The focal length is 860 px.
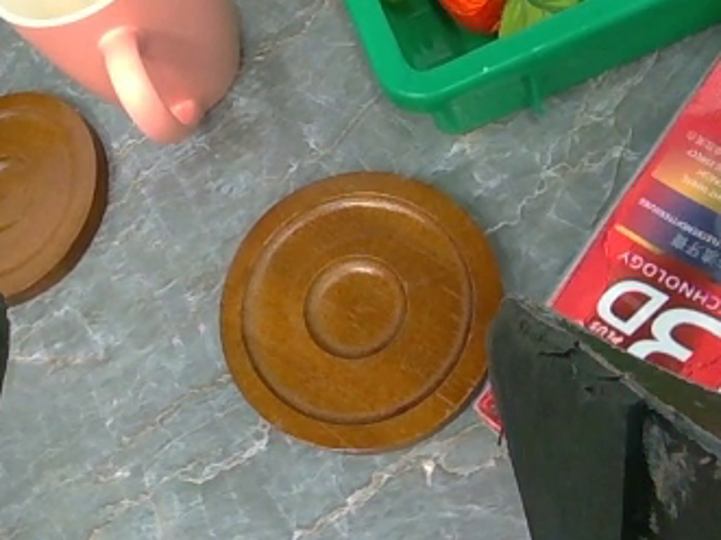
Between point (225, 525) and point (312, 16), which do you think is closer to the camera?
point (225, 525)

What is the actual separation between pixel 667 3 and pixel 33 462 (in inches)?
11.75

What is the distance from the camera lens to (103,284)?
371 mm

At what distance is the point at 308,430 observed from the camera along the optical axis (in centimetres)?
32.0

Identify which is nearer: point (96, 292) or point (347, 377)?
point (347, 377)

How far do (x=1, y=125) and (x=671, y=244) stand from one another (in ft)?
1.01

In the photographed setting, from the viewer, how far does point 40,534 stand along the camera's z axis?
0.34 meters

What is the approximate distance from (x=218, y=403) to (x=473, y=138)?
0.15 m

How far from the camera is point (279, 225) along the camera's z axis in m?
0.35

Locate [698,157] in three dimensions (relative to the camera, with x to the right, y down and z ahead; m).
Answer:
(0.107, -0.036, 0.284)

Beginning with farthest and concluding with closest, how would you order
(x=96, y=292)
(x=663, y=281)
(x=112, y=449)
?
(x=96, y=292) > (x=112, y=449) > (x=663, y=281)

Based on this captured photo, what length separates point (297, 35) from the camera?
386mm

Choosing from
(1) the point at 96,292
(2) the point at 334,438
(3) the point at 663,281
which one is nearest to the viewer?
(3) the point at 663,281

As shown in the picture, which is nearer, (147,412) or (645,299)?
(645,299)

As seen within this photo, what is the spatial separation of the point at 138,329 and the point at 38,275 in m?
0.06

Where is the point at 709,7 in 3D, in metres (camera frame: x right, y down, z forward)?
(0.124, -0.095, 0.317)

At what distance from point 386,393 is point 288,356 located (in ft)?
0.13

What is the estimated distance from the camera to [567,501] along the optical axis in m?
0.12

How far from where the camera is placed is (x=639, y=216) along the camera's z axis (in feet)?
0.93

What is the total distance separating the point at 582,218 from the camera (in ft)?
1.08

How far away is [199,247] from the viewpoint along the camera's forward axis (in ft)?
1.20

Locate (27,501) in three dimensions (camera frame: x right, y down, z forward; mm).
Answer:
(-139, 97, 347)

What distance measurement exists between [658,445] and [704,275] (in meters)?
0.19
